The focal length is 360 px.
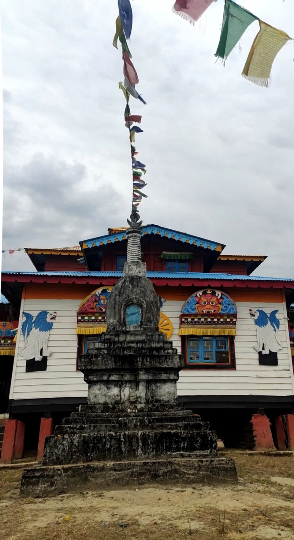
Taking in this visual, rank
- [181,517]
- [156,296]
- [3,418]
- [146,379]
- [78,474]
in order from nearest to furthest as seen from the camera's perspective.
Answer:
[181,517]
[78,474]
[146,379]
[156,296]
[3,418]

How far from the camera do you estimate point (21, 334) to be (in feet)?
40.4

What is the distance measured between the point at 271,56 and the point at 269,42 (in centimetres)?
24

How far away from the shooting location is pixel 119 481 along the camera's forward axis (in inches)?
219

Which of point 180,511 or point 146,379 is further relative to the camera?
point 146,379

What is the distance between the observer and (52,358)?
39.9ft

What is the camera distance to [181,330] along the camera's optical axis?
41.2ft

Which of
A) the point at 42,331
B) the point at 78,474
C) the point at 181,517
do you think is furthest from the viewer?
the point at 42,331

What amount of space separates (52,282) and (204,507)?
925 centimetres

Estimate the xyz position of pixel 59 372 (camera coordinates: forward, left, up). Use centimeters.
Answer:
(1209, 295, -346)

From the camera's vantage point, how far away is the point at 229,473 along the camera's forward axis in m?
5.84

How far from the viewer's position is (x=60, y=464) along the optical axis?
5867mm

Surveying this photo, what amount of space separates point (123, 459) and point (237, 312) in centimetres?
811

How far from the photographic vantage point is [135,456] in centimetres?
610

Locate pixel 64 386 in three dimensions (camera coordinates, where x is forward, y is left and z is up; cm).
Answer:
(1198, 276, -388)

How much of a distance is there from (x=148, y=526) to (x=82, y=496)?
154cm

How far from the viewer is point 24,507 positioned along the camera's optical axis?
4.90 meters

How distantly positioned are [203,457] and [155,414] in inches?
45.9

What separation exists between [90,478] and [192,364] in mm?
7324

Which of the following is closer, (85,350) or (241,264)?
(85,350)

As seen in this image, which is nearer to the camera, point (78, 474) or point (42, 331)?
point (78, 474)

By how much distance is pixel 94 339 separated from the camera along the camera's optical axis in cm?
1266

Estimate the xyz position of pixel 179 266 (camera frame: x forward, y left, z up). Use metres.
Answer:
(16.03, -1.46, 0.16)
